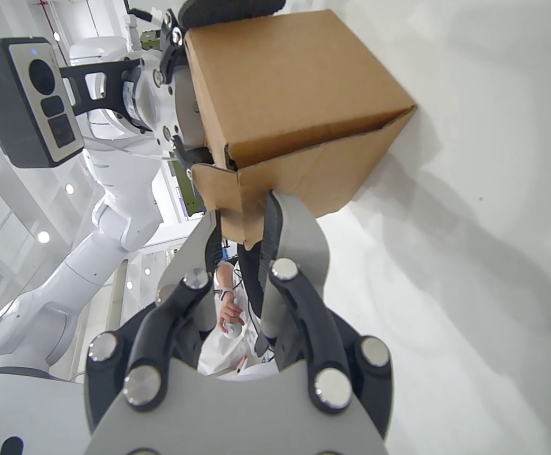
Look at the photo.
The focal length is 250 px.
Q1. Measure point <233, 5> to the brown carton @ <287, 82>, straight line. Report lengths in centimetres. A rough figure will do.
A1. 5 centimetres

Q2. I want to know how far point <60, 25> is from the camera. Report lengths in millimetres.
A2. 4248 millimetres

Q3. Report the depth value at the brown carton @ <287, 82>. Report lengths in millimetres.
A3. 103 millimetres

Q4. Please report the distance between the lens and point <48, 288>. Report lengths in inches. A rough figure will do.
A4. 17 inches

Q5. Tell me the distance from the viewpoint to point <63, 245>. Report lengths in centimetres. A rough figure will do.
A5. 468 centimetres

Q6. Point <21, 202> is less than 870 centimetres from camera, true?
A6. yes

